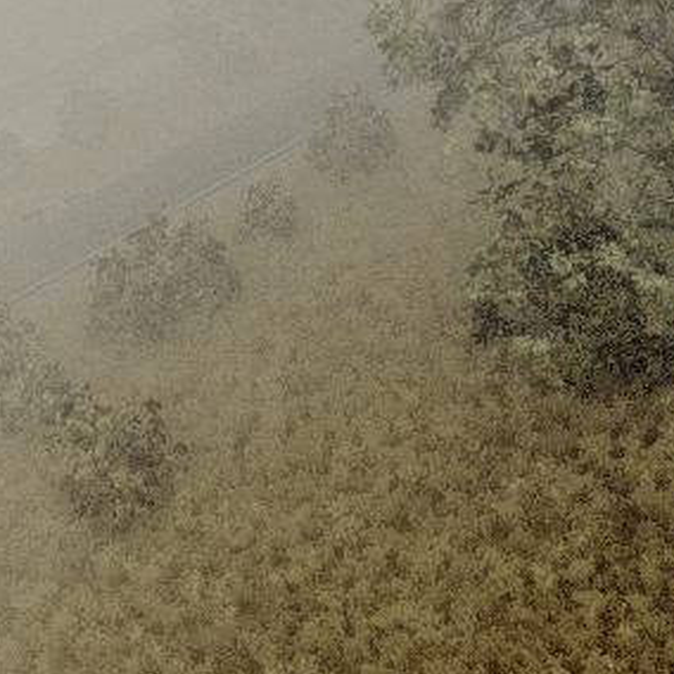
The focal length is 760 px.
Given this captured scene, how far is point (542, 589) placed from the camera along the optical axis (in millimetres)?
11991

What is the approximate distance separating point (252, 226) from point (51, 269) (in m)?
8.70

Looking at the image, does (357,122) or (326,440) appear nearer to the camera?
(326,440)

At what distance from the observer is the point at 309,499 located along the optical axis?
1534 centimetres

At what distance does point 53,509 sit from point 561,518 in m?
10.9

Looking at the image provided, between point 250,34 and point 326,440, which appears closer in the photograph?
point 326,440

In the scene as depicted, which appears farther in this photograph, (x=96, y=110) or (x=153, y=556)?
(x=96, y=110)

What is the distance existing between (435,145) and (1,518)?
19.4 meters

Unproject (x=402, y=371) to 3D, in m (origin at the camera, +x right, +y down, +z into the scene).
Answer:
(1.45, 0.88, 17.74)

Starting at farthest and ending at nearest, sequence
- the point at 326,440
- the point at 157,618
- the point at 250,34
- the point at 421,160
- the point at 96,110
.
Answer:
the point at 250,34 → the point at 96,110 → the point at 421,160 → the point at 326,440 → the point at 157,618

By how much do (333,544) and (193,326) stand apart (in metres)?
10.6

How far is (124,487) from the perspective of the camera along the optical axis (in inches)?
597

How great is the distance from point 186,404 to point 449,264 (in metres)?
8.18

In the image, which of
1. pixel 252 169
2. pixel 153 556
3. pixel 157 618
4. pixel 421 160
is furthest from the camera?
pixel 252 169

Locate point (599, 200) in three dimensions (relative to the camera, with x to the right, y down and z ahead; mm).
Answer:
(4483, -2275, 13794)

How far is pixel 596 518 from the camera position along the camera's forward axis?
13.1 m

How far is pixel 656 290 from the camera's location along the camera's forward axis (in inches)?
465

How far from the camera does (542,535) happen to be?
43.5 ft

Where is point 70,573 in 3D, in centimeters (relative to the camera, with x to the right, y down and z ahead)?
(-555, 491, 1494)

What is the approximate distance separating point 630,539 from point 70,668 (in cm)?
1004

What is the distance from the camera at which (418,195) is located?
25535mm
